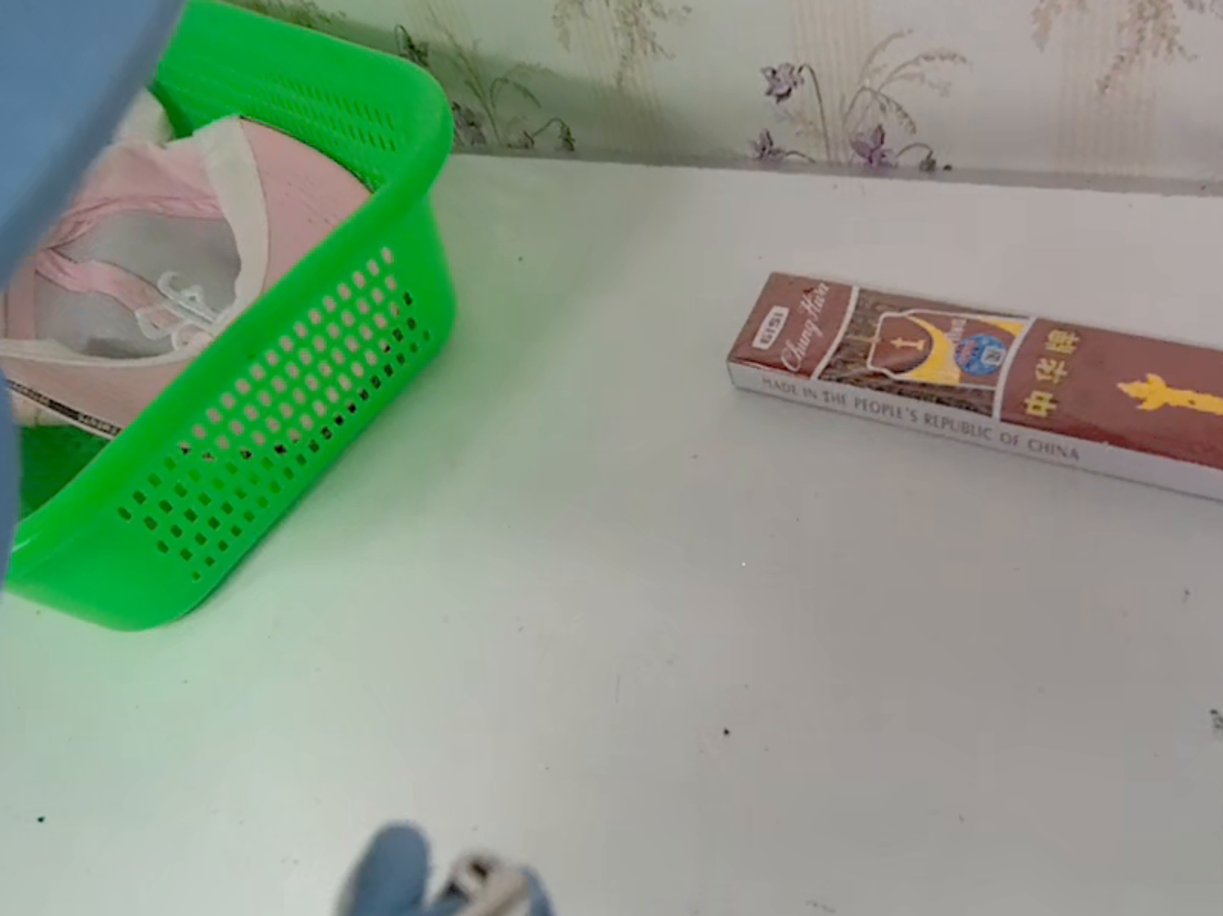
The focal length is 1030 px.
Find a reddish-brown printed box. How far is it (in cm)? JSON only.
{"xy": [1086, 396], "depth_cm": 35.6}
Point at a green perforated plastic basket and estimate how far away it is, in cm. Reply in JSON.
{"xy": [150, 524], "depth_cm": 37.1}
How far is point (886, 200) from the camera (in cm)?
45.9
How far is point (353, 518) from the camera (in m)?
0.43
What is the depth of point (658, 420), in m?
0.42
